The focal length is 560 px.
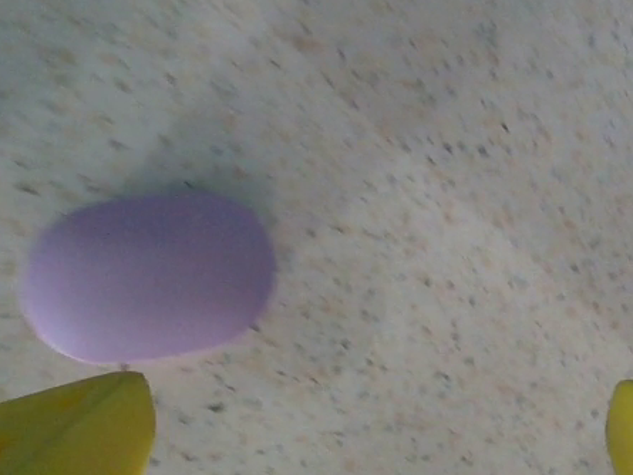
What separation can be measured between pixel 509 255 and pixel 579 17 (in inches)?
3.43

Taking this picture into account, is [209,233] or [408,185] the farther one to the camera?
[408,185]

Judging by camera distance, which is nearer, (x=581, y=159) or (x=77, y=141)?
(x=77, y=141)

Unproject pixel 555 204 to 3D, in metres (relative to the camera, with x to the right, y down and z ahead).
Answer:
(0.082, -0.011, 0.183)

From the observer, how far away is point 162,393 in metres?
0.166

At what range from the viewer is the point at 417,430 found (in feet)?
0.590

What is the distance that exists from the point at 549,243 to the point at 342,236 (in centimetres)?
7.3

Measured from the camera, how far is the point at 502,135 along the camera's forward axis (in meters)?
0.179

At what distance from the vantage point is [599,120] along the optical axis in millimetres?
184

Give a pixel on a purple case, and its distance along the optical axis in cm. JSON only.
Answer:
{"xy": [148, 276], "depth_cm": 14.1}

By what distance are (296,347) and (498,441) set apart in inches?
3.02

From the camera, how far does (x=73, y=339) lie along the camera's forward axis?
0.139 metres

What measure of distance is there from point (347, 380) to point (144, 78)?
10.8 cm

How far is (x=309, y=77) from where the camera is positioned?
0.550 ft

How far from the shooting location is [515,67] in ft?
0.585

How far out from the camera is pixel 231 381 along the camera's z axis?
0.169 m

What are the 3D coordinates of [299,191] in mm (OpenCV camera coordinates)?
(-5, -14, 169)
